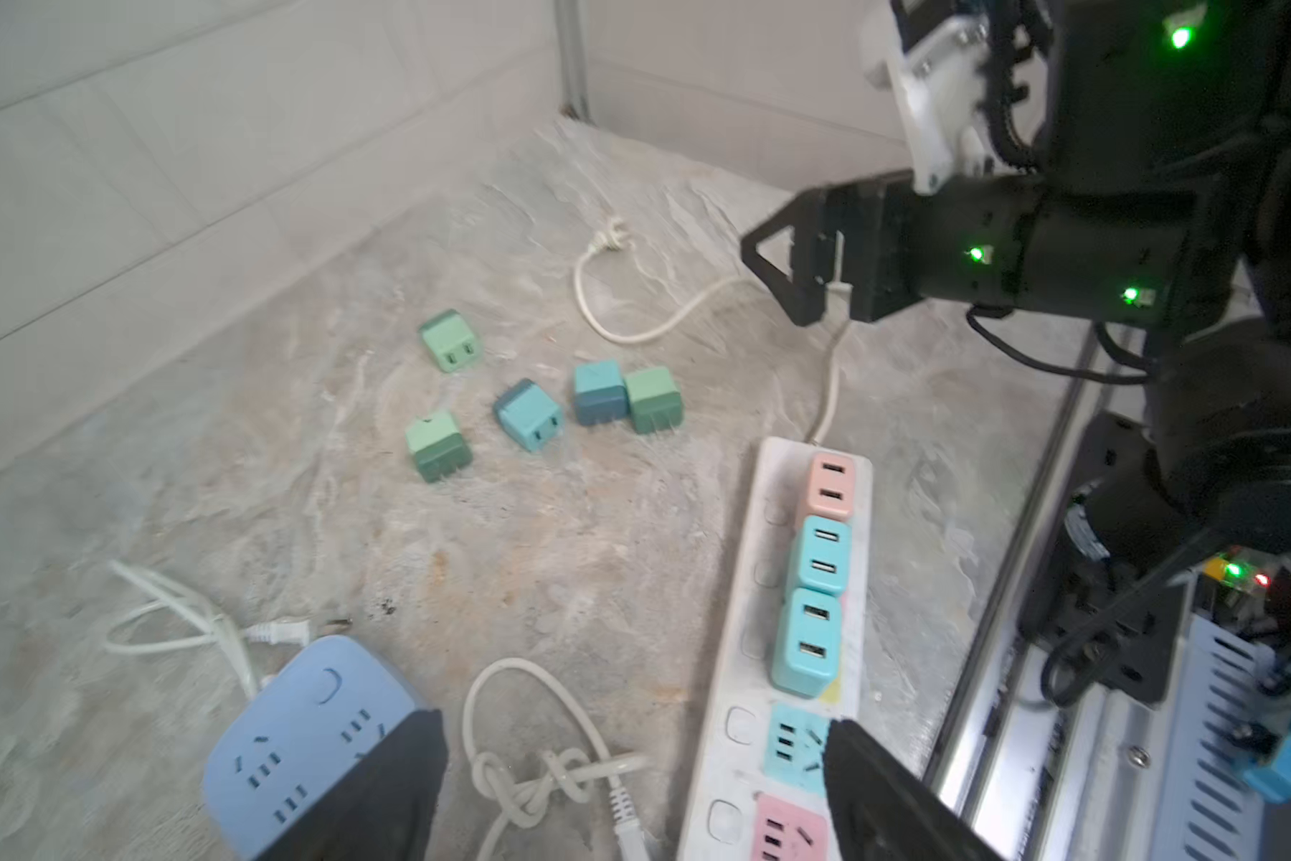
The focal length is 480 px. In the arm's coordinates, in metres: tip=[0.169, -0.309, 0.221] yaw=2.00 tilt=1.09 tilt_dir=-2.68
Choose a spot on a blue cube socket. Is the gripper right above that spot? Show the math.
Blue cube socket: pixel (304, 730)
Spot straight below the gripper: (651, 799)
Gap right in the picture ~ -0.195 m
Gap up in the picture ~ 0.030 m
Picture right, in the arm's axes = (cos(yaw), sin(yaw)) = (cos(2.00), sin(2.00)) = (-0.416, 0.909)
Picture up, in the arm's axes = (-sin(yaw), cos(yaw)) = (-0.909, -0.416)
Move = gap right * picture right + gap up * picture up = -0.195 * (-0.416, 0.909) + 0.030 * (-0.909, -0.416) = (0.054, -0.190) m
Goal = tip + move = (0.169, -0.309) + (0.054, -0.190) = (0.223, -0.499) m
Distance to move = sqrt(0.054**2 + (-0.190)**2) = 0.198 m
Lined up (within 0.02 m)? 0.198 >= 0.02, so no
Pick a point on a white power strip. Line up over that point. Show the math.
White power strip: pixel (744, 596)
Spot straight below the gripper: (651, 799)
Gap right in the picture ~ 0.060 m
Gap up in the picture ~ 0.096 m
Picture right, in the arm's axes = (cos(yaw), sin(yaw)) = (cos(2.00), sin(2.00)) = (-0.416, 0.909)
Picture up, in the arm's axes = (-sin(yaw), cos(yaw)) = (-0.909, -0.416)
Move = gap right * picture right + gap up * picture up = 0.060 * (-0.416, 0.909) + 0.096 * (-0.909, -0.416) = (-0.112, 0.015) m
Goal = tip + move = (0.169, -0.309) + (-0.112, 0.015) = (0.057, -0.294) m
Distance to move = sqrt((-0.112)**2 + 0.015**2) = 0.113 m
Lined up already (within 0.02 m)? 0.113 >= 0.02, so no
